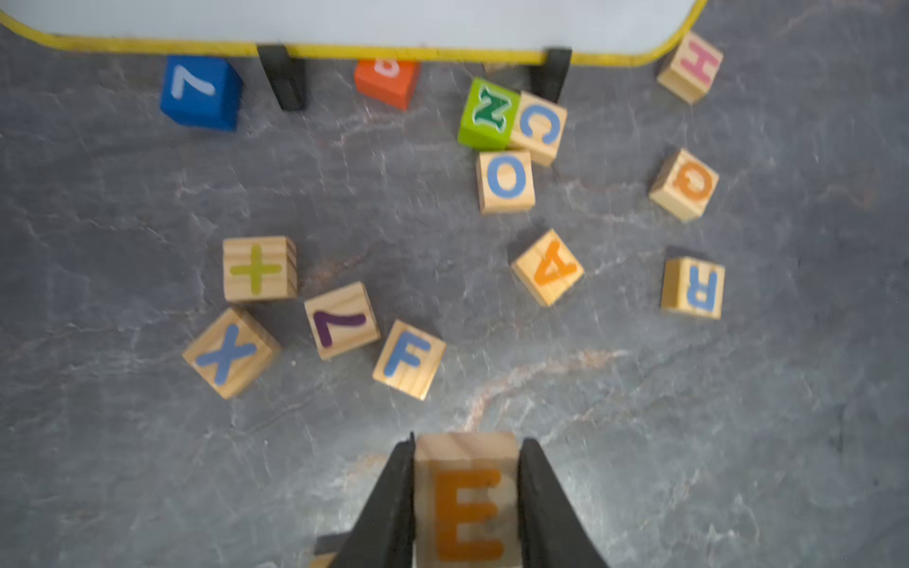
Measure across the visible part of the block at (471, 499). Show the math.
Actual size ≈ 2.5 cm
Edge pixels: (413, 501), (516, 499)
Apparent size = sqrt((516 - 413)^2 + (501 - 499)^2) = 103 px
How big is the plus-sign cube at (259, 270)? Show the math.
Actual size ≈ 3.0 cm
Edge pixels: (258, 237), (261, 300)
Apparent size = sqrt((261 - 258)^2 + (300 - 237)^2) = 63 px
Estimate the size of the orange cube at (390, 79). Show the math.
Actual size ≈ 3.3 cm
Edge pixels: (356, 69), (414, 87)
Apparent size = sqrt((414 - 356)^2 + (87 - 69)^2) = 61 px
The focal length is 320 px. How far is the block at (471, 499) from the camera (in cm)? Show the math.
Depth = focal length * actual size / apparent size = 320 * 2.5 / 103 = 7.8 cm
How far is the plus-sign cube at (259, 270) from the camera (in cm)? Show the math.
Depth = focal length * actual size / apparent size = 320 * 3.0 / 63 = 15.2 cm
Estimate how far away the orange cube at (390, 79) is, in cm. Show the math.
Depth = focal length * actual size / apparent size = 320 * 3.3 / 61 = 17.3 cm
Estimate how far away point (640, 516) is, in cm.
18.9
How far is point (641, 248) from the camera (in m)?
0.206
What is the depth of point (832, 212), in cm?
22.8
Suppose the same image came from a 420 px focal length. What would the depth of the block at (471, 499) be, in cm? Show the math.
Depth = focal length * actual size / apparent size = 420 * 2.5 / 103 = 10.2 cm
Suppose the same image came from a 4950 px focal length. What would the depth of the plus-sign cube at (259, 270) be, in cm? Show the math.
Depth = focal length * actual size / apparent size = 4950 * 3.0 / 63 = 235.7 cm
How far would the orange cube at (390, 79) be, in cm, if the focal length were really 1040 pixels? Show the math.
Depth = focal length * actual size / apparent size = 1040 * 3.3 / 61 = 56.3 cm
